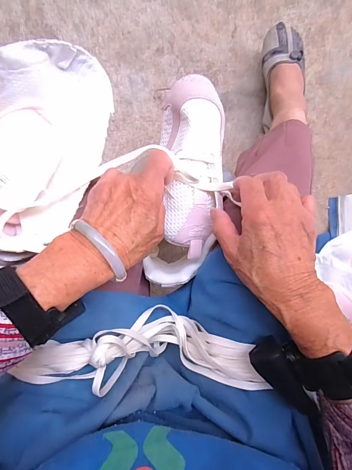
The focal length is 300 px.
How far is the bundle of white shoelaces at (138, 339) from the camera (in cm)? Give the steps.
Edge pixels: (11, 369), (249, 360)
True size across the line of sight: about 26.5 cm
Size in pixels = sqrt((249 - 11)^2 + (369 - 360)^2) = 238 px
Depth = focal length * true size / size in pixels = 300 * 26.5 / 238 = 33.4 cm
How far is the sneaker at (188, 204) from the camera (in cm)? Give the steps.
Edge pixels: (204, 77), (176, 288)
True size across the line of sight: about 25.1 cm
Size in pixels = sqrt((204 - 176)^2 + (288 - 77)^2) = 213 px
Depth = focal length * true size / size in pixels = 300 * 25.1 / 213 = 35.4 cm
